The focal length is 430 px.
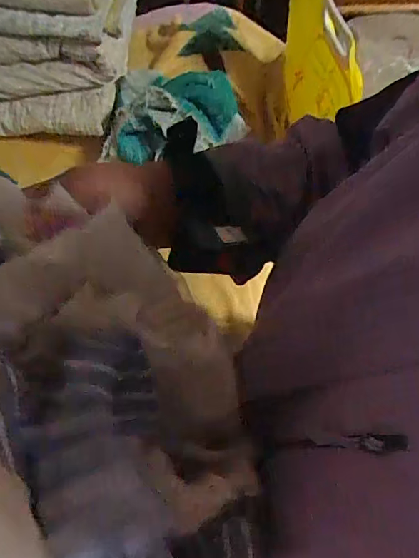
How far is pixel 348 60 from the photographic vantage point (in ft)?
2.15

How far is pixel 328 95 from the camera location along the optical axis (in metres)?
0.80

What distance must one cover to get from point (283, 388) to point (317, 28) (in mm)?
679

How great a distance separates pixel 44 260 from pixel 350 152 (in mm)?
223

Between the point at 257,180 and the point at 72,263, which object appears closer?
the point at 72,263

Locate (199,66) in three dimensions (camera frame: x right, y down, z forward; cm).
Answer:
(-2.0, -36.3, 85.2)

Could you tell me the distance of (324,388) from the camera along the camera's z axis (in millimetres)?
227

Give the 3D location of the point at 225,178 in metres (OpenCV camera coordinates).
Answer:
(0.011, -0.067, 0.329)

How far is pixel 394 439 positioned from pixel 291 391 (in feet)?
0.25

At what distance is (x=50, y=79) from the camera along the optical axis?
2.476 ft

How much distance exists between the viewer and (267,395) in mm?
238

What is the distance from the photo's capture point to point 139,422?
0.21m

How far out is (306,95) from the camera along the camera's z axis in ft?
2.66

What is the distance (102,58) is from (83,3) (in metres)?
0.07

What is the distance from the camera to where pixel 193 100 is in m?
0.73

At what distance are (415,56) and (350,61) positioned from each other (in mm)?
321

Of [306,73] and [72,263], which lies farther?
[306,73]

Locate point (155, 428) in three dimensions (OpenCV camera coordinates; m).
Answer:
(-0.028, 0.081, 0.215)

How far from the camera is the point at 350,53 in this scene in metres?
0.64

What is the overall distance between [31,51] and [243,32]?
1.214ft

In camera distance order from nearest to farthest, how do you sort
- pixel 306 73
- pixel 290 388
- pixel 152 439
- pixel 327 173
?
pixel 152 439, pixel 290 388, pixel 327 173, pixel 306 73

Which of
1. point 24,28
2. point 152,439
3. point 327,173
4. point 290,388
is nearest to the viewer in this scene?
point 152,439

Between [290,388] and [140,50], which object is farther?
[140,50]
